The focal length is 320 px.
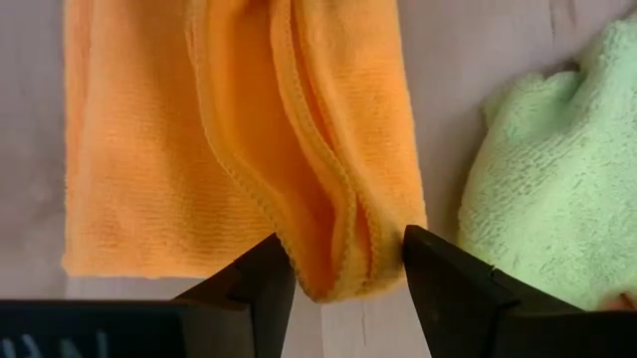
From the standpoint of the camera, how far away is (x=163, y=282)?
0.400 ft

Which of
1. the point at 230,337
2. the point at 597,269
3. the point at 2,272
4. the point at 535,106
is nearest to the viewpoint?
the point at 230,337

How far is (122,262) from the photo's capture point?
0.362ft

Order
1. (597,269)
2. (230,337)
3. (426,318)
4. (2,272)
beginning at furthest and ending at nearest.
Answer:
(597,269)
(2,272)
(426,318)
(230,337)

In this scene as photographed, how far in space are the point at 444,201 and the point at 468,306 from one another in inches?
3.66

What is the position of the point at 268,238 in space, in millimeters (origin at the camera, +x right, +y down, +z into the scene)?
(-15, 16, 89)

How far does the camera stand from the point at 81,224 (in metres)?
0.110

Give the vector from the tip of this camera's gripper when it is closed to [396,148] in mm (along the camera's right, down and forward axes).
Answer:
(18, -32, 12)

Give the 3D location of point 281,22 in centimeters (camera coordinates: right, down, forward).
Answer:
(-1.4, -5.6, 11.2)

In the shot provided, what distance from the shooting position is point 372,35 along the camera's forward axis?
12.5 cm

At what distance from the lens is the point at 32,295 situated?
0.112 m

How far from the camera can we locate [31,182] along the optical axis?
0.115 metres

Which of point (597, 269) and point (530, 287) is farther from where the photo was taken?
point (597, 269)

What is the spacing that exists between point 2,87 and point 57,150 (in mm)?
29

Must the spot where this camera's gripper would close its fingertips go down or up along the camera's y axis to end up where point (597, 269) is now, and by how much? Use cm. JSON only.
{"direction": "down", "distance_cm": 2.4}

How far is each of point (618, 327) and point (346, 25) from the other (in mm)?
116

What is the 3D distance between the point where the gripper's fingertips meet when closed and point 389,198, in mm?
21

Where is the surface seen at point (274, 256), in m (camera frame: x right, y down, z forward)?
(-0.011, 0.018, 0.078)

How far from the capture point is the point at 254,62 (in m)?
0.113

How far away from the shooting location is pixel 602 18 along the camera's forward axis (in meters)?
0.187

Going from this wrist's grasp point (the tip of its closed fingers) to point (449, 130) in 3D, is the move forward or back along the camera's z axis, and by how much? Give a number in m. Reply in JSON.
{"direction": "forward", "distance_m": 0.047}

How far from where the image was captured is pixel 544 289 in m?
0.150

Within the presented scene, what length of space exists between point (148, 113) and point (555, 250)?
0.607 feet

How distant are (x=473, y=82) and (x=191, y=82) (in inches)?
5.26

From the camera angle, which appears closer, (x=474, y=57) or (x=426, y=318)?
(x=426, y=318)

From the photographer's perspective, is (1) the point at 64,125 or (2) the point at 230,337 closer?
(2) the point at 230,337

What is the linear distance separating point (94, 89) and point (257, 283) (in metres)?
0.099
